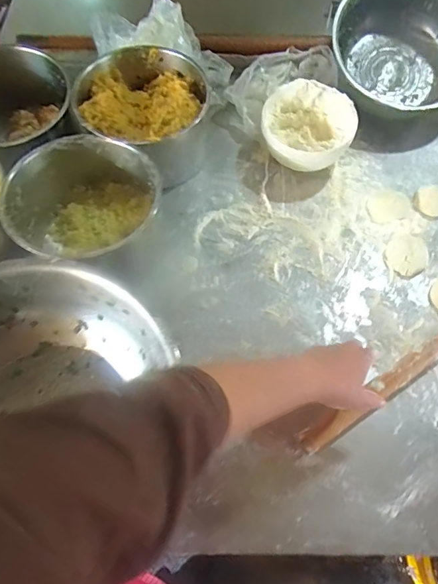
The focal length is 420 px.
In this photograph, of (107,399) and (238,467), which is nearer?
(107,399)

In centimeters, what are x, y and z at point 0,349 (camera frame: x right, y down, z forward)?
(-30.5, 8.1, 59.7)

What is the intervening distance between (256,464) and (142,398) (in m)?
0.300

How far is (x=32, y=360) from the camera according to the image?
1.996 feet

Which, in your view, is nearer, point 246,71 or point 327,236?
point 327,236

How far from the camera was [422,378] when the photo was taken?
59.4cm

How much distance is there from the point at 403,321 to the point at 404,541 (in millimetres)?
303

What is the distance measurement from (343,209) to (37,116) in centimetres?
55.4

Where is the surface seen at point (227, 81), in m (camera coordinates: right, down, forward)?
(0.018, -0.413, 0.855)

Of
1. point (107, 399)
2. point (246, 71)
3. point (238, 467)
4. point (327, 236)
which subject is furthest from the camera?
point (246, 71)

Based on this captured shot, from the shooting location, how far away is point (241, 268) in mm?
681

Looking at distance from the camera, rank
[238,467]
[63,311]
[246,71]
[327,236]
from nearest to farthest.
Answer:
[238,467]
[63,311]
[327,236]
[246,71]

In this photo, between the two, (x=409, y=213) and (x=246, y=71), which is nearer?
(x=409, y=213)

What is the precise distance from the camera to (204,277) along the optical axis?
0.669 metres

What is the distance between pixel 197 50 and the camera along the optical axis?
0.835 meters

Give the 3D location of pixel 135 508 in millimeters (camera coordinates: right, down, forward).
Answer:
(-55, 142, 268)

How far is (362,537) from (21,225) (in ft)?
2.062

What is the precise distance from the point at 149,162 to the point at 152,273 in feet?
0.536

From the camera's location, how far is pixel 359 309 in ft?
2.118

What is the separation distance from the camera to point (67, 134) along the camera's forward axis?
66.2 centimetres

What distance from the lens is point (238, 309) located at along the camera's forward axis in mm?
649

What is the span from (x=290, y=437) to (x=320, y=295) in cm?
22.8

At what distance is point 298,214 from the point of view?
2.374 ft
